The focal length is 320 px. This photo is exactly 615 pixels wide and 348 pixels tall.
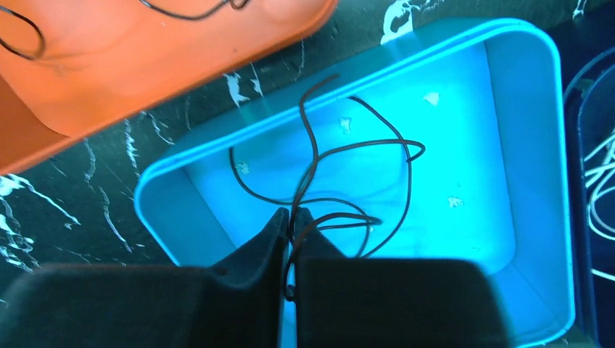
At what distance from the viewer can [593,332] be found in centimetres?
17.4

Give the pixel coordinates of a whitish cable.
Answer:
[592,208]

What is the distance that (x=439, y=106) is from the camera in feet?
0.578

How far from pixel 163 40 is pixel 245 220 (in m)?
0.117

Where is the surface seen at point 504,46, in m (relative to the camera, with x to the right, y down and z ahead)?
(0.089, -0.059, 0.141)

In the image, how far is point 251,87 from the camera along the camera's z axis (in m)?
0.174

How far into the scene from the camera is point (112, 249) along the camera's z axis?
0.746 feet

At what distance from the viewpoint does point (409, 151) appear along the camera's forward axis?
0.189 m

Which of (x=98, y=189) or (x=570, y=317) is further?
(x=98, y=189)

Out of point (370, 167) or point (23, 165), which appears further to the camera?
point (370, 167)

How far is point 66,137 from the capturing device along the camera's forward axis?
0.185m

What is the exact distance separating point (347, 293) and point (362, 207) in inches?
6.80

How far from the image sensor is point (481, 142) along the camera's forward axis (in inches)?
7.30

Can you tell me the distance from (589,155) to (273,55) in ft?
0.579

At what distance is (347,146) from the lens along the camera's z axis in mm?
187

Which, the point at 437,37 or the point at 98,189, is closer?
the point at 437,37

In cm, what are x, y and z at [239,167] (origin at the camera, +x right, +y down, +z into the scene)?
(-4.2, -0.6, 19.4)

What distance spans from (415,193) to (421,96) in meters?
0.062

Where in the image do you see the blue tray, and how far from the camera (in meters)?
[529,109], 0.140 meters
